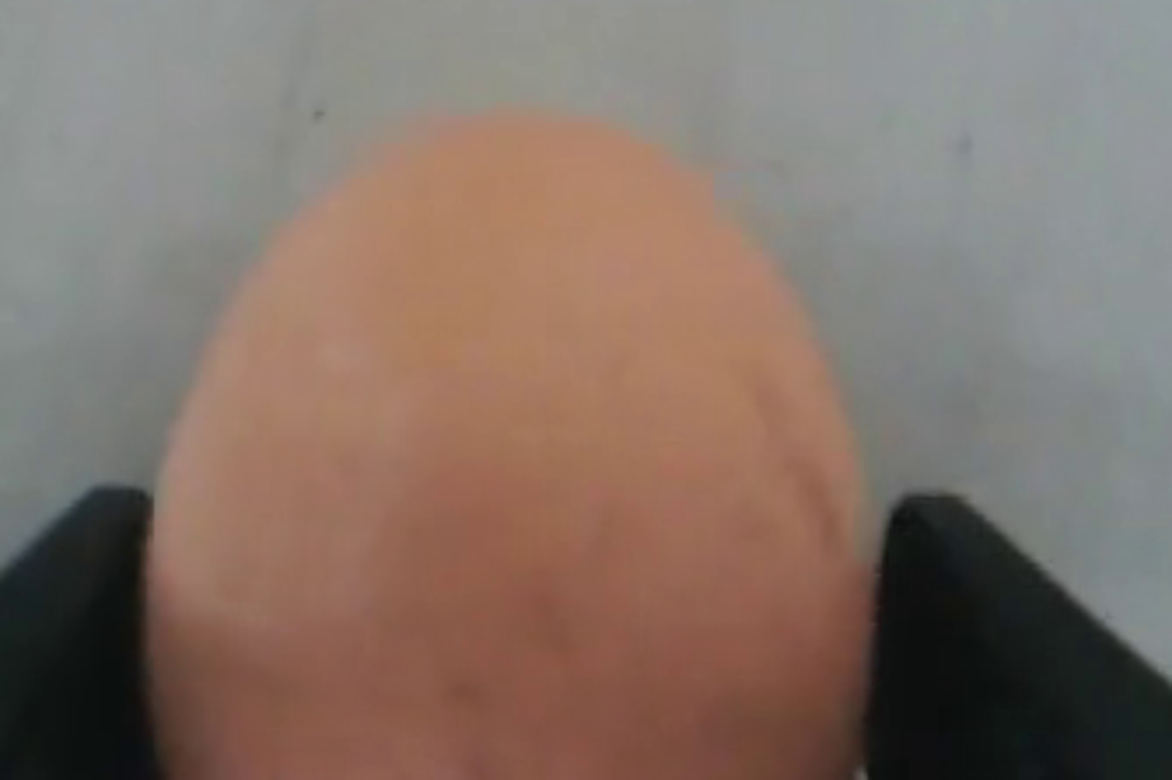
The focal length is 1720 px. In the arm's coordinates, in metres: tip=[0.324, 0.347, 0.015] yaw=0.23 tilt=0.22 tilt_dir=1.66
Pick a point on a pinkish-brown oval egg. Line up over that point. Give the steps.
Pinkish-brown oval egg: at (505, 547)
Where the gripper would land: (533, 617)
Offset right in the picture ≈ -0.003 m
Offset up in the picture ≈ 0.014 m
Picture right, in the arm's axes = (cos(yaw), sin(yaw)) = (cos(0.23), sin(0.23)) = (0.974, 0.228)
Picture up, in the arm's axes = (-sin(yaw), cos(yaw)) = (-0.228, 0.974)
Move = offset right × picture right + offset up × picture up = -0.003 × (0.974, 0.228) + 0.014 × (-0.228, 0.974) = (-0.006, 0.013) m
Goal = tip + move = (0.324, 0.347) + (-0.006, 0.013) = (0.318, 0.360) m
Distance to move = √((-0.006)² + 0.013²) = 0.014 m
Lined up before moving (within 0.02 m)? 0.014 < 0.02, so yes
